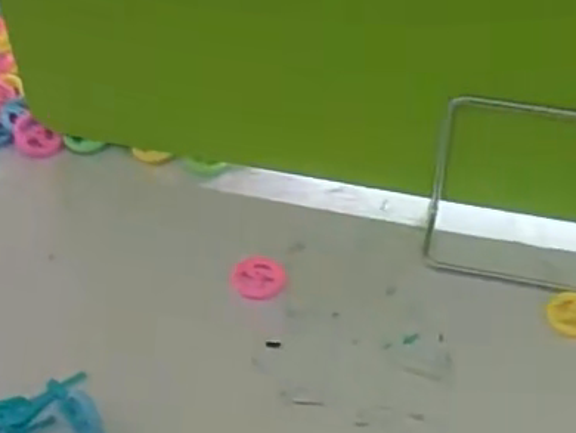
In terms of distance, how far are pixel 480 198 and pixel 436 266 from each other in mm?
97

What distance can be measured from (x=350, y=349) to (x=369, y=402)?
35 millimetres

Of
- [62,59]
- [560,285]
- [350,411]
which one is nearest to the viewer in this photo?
[350,411]

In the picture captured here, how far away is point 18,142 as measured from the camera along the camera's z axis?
21.75 inches

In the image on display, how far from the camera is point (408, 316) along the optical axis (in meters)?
0.452

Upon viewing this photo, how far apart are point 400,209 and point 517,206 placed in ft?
0.300

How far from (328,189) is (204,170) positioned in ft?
0.264

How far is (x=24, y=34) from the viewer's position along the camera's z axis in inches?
19.87

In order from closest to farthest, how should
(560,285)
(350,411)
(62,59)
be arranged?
(350,411) < (560,285) < (62,59)

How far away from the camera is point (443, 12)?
52.8cm

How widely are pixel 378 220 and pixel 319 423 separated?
145 millimetres

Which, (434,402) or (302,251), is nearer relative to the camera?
(434,402)

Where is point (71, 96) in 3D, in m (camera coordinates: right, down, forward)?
(-0.135, -0.074, 0.528)

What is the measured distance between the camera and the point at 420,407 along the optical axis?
1.346 ft

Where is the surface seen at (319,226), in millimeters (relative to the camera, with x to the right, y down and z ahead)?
(19, 6, 500)

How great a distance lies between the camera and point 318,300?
18.14 inches

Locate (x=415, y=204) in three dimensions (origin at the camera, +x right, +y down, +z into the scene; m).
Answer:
(0.079, -0.007, 0.516)

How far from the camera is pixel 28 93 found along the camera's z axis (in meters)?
0.534

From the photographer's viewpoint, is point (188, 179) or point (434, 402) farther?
point (188, 179)

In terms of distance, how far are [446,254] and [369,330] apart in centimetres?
7.1

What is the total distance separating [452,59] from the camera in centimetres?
53.4

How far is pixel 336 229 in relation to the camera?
49.8 cm

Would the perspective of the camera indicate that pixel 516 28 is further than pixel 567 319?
Yes
